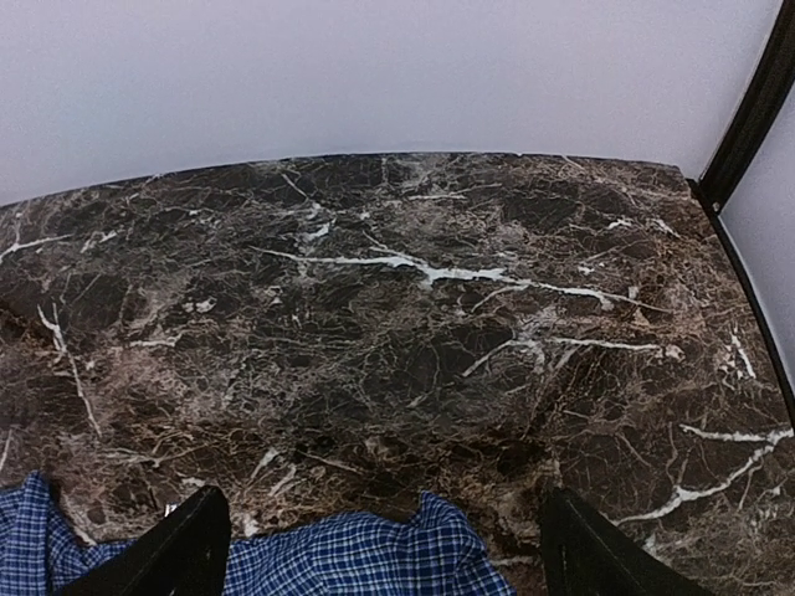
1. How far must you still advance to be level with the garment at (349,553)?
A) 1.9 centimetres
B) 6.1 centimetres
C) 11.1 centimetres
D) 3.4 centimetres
D
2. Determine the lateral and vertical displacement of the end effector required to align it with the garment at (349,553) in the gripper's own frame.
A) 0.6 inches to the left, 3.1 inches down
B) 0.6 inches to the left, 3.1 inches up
A
